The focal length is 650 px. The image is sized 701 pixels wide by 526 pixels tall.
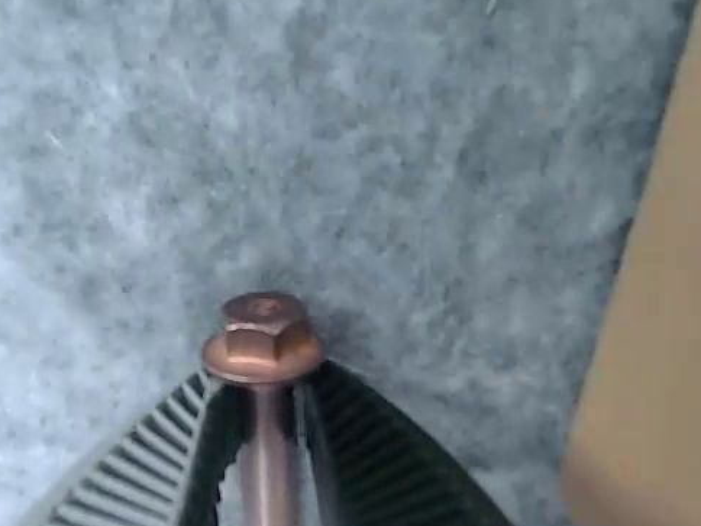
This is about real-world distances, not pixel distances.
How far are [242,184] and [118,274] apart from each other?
29mm

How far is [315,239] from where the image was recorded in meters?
0.12

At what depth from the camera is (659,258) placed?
0.11 m

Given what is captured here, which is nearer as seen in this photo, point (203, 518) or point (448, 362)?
point (203, 518)

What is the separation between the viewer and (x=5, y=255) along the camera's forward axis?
4.68 inches

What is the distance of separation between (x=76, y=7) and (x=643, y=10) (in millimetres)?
97

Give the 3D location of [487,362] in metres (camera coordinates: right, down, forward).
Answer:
(0.027, 0.020, 0.130)

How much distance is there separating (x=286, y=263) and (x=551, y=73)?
5.8cm

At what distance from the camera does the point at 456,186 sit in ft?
0.40

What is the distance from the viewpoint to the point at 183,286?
123 millimetres

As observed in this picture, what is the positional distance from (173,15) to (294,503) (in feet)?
0.31

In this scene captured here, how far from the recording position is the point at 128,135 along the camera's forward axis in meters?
0.12

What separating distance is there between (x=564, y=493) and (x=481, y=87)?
0.08m

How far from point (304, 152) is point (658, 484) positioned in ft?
0.27

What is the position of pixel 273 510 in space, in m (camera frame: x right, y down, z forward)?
(-0.015, 0.048, 0.125)

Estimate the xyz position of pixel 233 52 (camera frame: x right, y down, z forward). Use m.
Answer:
(-0.020, -0.036, 0.115)

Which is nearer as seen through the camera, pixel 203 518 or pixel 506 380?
pixel 203 518

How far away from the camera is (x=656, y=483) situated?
0.357 feet

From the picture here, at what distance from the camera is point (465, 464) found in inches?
5.35

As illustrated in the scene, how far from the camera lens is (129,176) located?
11.8 centimetres
